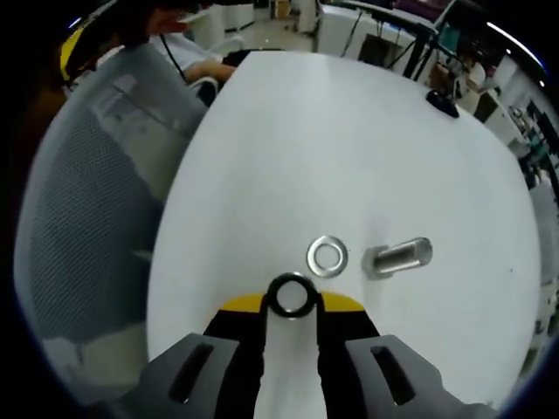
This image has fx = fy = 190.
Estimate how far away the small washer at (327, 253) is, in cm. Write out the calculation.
True size ≈ 3.6 cm
Edges: (327, 236), (327, 277)
Size in the image = 277 - 236 = 41 px
Distance = focal length * true size / size in the image = 190 * 3.6 / 41 = 16.7 cm
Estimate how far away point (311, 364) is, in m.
0.117
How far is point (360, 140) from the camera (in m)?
0.201
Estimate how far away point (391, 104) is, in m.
0.242
